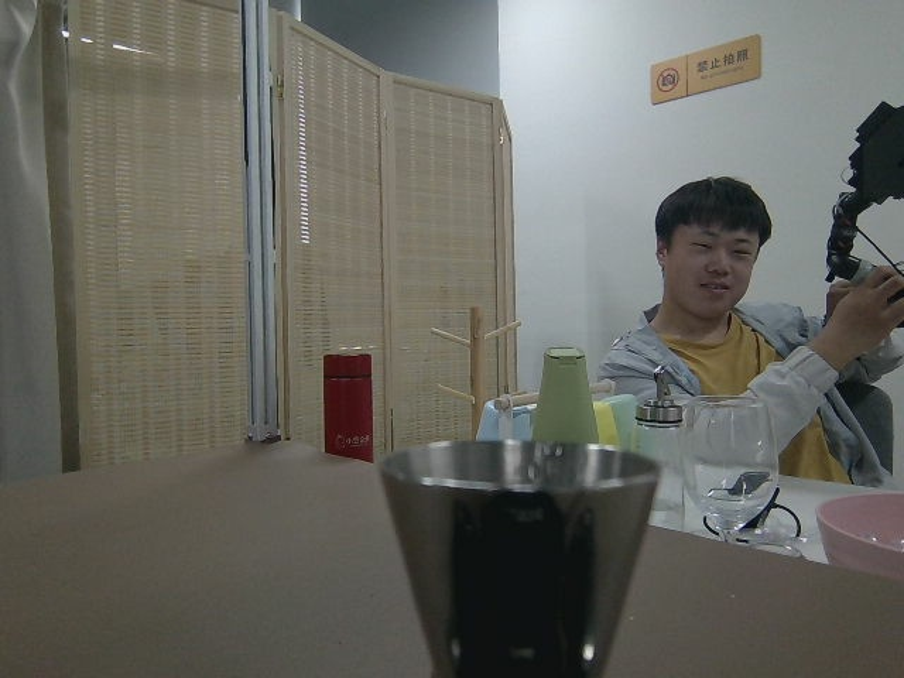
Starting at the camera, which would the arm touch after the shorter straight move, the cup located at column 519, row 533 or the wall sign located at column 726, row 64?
the cup
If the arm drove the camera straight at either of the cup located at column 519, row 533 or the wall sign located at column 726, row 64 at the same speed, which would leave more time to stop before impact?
the wall sign
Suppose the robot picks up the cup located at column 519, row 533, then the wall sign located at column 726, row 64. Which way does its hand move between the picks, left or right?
right
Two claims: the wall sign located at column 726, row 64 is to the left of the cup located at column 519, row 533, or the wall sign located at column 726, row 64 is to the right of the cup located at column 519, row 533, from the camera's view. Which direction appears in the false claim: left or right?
left
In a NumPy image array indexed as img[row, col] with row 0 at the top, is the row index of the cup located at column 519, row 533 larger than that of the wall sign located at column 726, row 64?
yes
